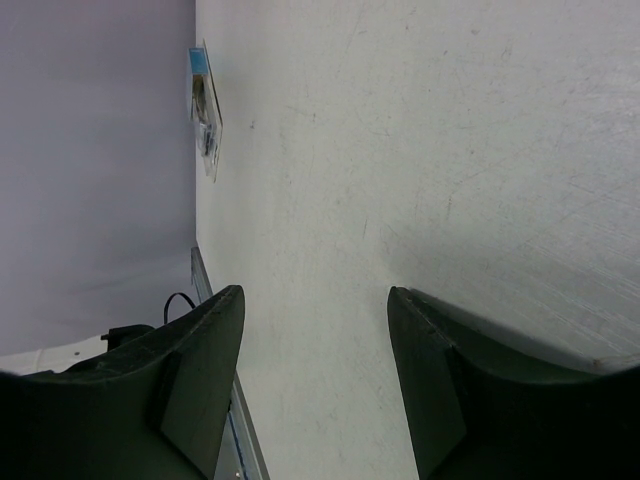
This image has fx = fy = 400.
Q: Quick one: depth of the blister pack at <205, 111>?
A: 54.2 centimetres
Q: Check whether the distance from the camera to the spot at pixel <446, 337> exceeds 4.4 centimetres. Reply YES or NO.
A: YES
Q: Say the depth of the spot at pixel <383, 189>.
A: 15.8 centimetres
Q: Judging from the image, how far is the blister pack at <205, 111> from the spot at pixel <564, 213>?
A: 52.8 centimetres
